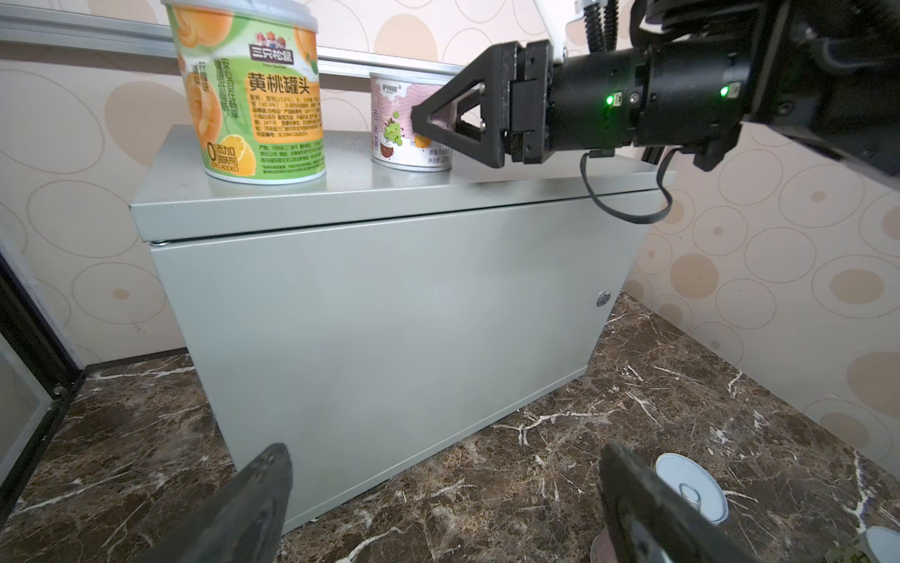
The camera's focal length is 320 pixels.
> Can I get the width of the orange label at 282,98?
40mm
